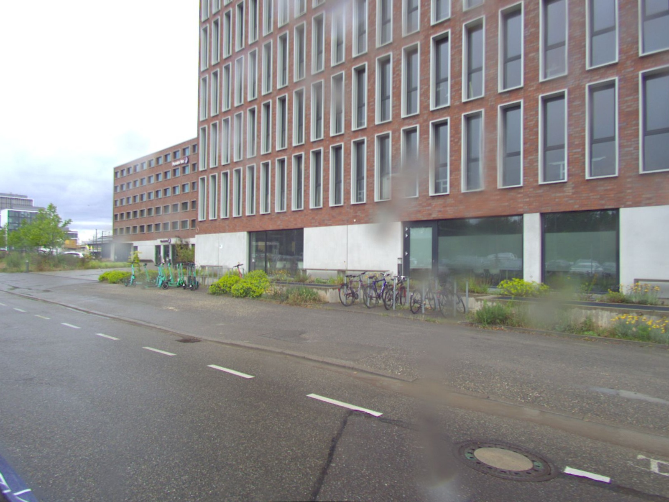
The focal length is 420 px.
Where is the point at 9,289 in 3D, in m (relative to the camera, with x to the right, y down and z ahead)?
(-18.39, 2.13, 22.87)

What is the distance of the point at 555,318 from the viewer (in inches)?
385

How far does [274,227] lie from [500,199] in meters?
12.3

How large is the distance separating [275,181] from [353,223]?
20.4 ft

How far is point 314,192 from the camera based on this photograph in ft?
70.6

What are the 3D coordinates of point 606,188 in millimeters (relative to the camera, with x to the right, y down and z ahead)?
(8297, -1847, 13068)

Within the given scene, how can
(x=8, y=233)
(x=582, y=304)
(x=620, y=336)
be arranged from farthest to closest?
(x=8, y=233) → (x=582, y=304) → (x=620, y=336)

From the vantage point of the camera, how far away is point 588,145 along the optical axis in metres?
13.6

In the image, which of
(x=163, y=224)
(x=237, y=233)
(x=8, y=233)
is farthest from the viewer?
(x=163, y=224)

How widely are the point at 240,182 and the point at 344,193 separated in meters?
9.07

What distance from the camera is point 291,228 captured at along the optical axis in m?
22.3

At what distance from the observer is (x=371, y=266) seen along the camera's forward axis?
18.8 metres

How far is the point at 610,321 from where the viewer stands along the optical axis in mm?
9204

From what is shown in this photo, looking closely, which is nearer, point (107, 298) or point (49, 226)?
point (107, 298)

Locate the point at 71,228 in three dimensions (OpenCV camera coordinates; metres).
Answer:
(-26.27, -2.23, 40.58)

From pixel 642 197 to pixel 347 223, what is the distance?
11121 mm

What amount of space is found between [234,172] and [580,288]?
20.1 m

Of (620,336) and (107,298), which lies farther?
(107,298)

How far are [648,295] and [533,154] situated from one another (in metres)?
5.94

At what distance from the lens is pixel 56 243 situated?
3930 centimetres

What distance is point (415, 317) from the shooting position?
1199 centimetres

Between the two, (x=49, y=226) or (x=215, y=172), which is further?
(x=49, y=226)

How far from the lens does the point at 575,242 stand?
13773 millimetres
